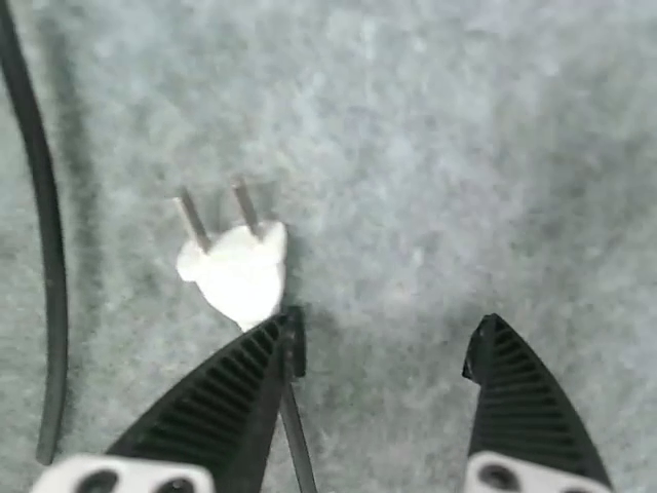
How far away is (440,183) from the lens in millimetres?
109

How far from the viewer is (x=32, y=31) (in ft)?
0.299

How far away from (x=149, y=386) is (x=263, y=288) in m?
0.048

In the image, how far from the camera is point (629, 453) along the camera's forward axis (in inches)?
5.96

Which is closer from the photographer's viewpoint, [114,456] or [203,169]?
[114,456]

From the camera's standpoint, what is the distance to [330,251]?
0.376 ft

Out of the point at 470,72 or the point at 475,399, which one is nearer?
the point at 470,72

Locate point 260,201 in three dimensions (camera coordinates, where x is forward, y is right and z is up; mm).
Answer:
(108, -18, 11)

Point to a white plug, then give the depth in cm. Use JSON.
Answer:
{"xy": [238, 269], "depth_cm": 11.2}

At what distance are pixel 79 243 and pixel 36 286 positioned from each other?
18 mm

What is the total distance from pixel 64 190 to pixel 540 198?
111 millimetres

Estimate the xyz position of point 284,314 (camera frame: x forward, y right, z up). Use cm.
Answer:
(11.8, -1.4, -1.7)

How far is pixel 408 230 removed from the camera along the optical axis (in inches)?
4.46

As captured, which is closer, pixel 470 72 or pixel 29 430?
pixel 470 72

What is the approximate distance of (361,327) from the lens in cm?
12.5

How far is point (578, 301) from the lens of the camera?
0.409 feet

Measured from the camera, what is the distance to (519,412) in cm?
8.9

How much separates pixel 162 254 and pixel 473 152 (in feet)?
0.255
